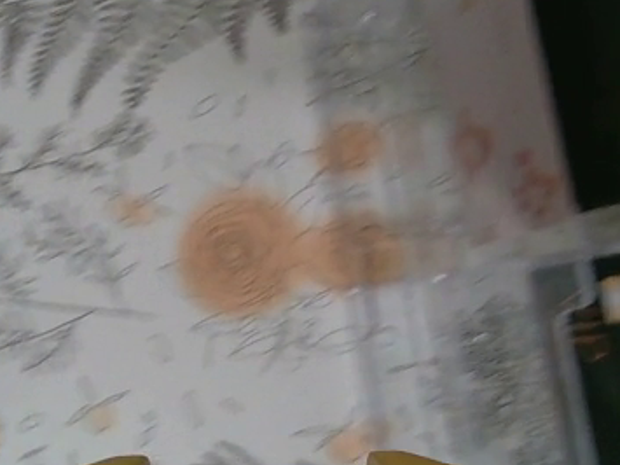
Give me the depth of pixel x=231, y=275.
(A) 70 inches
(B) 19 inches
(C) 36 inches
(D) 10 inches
D
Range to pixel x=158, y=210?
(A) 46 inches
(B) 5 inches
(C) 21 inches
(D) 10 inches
D
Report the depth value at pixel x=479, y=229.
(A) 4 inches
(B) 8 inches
B
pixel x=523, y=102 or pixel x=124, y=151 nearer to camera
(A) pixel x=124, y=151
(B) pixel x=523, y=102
B
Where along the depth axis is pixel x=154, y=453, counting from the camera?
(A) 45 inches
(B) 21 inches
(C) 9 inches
C
